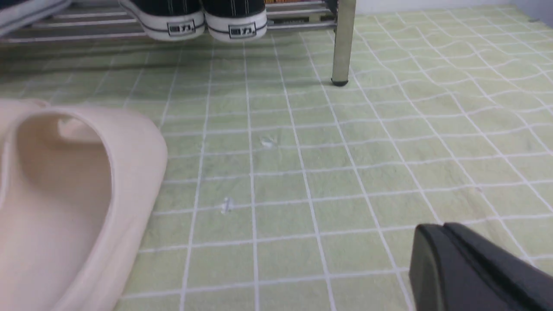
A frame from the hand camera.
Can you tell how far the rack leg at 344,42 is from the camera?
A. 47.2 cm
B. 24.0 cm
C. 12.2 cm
A.
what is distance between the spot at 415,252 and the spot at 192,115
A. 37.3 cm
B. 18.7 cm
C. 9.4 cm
A.
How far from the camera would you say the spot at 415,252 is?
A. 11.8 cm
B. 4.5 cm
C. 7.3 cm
A.
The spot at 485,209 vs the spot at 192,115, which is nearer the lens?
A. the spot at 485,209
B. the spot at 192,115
A.
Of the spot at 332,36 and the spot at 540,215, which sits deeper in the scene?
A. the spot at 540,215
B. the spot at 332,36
B.
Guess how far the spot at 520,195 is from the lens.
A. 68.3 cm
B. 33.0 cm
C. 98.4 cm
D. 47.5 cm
B.
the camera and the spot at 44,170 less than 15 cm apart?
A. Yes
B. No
B.
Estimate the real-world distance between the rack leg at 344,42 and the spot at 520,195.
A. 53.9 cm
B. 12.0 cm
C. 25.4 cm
C.
